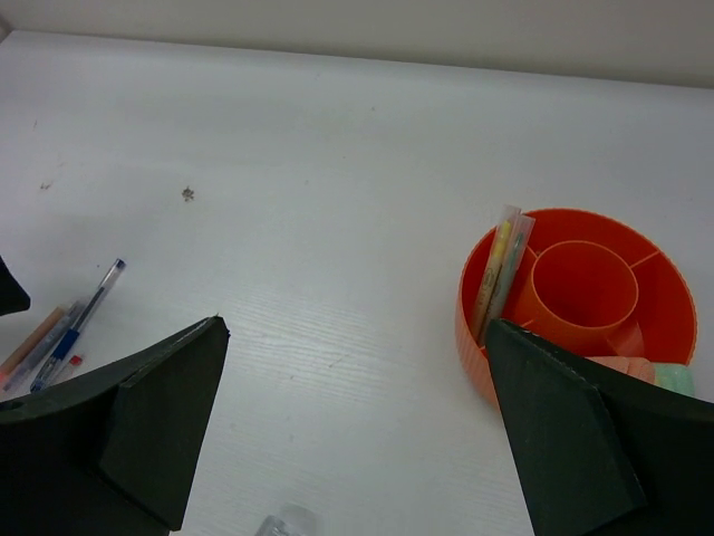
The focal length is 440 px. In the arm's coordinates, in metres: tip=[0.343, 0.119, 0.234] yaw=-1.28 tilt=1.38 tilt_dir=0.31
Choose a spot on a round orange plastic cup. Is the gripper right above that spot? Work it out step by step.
Round orange plastic cup: pixel (563, 298)
Spot straight below the gripper: (391, 438)
Gap right in the image ≈ 0.133 m
Gap up in the image ≈ 0.085 m
Image right, in the arm's axes = (cos(yaw), sin(yaw)) = (cos(-1.28), sin(-1.28)) = (0.287, -0.958)
Image up, in the arm's axes = (-sin(yaw), cos(yaw)) = (0.958, 0.287)
Move = gap right × image right + gap up × image up = 0.133 × (0.287, -0.958) + 0.085 × (0.958, 0.287) = (0.120, -0.103) m
Goal = tip + move = (0.343, 0.119) + (0.120, -0.103) = (0.463, 0.016) m
Length of the move = √(0.120² + (-0.103)²) = 0.158 m
Lined up (within 0.02 m)? 0.158 ≥ 0.02, so no
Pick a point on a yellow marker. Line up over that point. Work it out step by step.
Yellow marker: pixel (494, 262)
Spot straight below the gripper: (391, 438)
Gap right in the image ≈ 0.082 m
Gap up in the image ≈ 0.105 m
Image right, in the arm's axes = (cos(yaw), sin(yaw)) = (cos(-1.28), sin(-1.28)) = (0.287, -0.958)
Image up, in the arm's axes = (-sin(yaw), cos(yaw)) = (0.958, 0.287)
Move = gap right × image right + gap up × image up = 0.082 × (0.287, -0.958) + 0.105 × (0.958, 0.287) = (0.124, -0.048) m
Goal = tip + move = (0.343, 0.119) + (0.124, -0.048) = (0.467, 0.071) m
Length of the move = √(0.124² + (-0.048)²) = 0.133 m
Already lined up (within 0.02 m)? 0.133 ≥ 0.02, so no
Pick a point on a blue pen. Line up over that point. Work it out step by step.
Blue pen: pixel (46, 371)
Spot straight below the gripper: (391, 438)
Gap right in the image ≈ -0.323 m
Gap up in the image ≈ 0.063 m
Image right, in the arm's axes = (cos(yaw), sin(yaw)) = (cos(-1.28), sin(-1.28)) = (0.287, -0.958)
Image up, in the arm's axes = (-sin(yaw), cos(yaw)) = (0.958, 0.287)
Move = gap right × image right + gap up × image up = -0.323 × (0.287, -0.958) + 0.063 × (0.958, 0.287) = (-0.032, 0.328) m
Goal = tip + move = (0.343, 0.119) + (-0.032, 0.328) = (0.311, 0.447) m
Length of the move = √((-0.032)² + 0.328²) = 0.330 m
Already lined up (within 0.02 m)? 0.330 ≥ 0.02, so no
